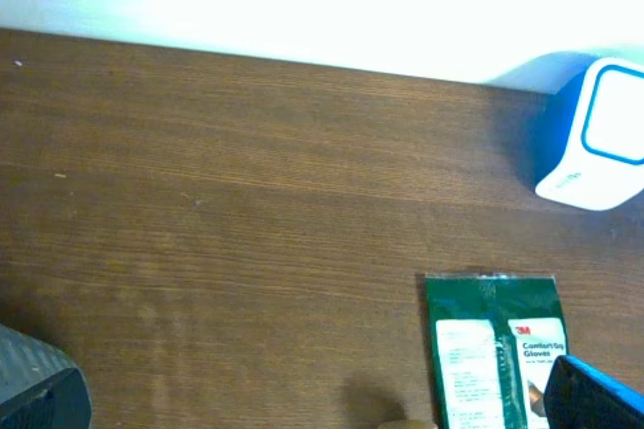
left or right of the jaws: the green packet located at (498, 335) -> Right, as far as I can tell.
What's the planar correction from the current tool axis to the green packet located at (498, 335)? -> Go 18 centimeters to the right and 18 centimeters down.
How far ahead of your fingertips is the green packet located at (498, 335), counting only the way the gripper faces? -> Roughly 25 centimeters ahead of the tips.
